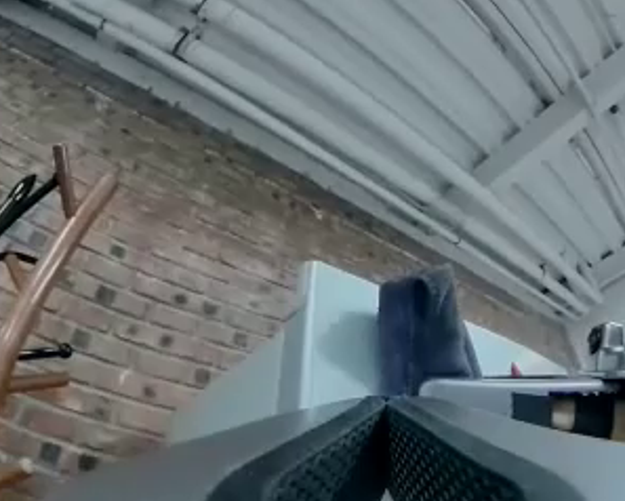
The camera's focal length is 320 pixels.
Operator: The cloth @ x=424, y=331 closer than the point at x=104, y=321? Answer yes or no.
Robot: yes
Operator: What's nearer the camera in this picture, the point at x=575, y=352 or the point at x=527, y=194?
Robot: the point at x=527, y=194
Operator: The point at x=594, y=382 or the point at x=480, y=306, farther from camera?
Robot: the point at x=480, y=306
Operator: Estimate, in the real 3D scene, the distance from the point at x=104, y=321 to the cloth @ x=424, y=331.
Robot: 72.3 cm
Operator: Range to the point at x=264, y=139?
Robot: 130.9 cm
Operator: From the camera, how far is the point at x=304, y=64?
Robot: 98.2 cm
